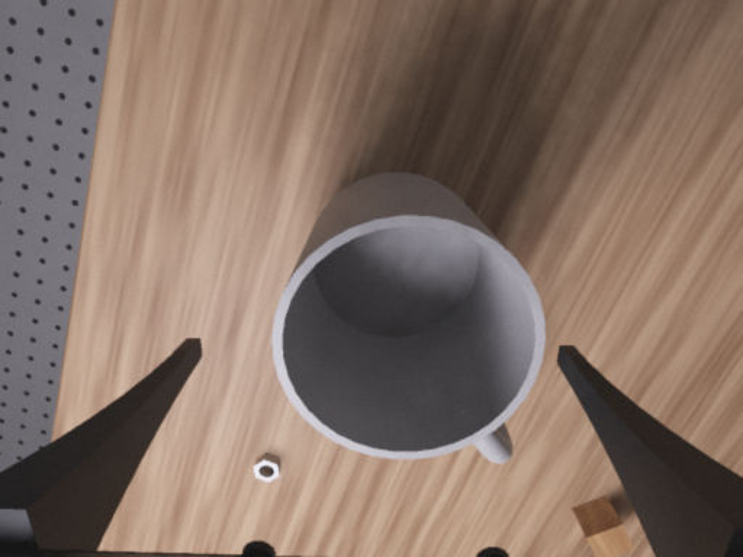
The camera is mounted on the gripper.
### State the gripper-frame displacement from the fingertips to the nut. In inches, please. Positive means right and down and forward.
(-2.4, +4.9, +3.1)

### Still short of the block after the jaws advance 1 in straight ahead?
yes

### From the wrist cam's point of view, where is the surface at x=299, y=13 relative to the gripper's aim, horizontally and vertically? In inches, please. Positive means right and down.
(-1.3, -4.0)

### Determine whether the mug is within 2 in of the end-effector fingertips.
no

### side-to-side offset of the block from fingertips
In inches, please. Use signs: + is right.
+4.8

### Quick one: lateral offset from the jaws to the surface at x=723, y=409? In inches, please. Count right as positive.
+7.2

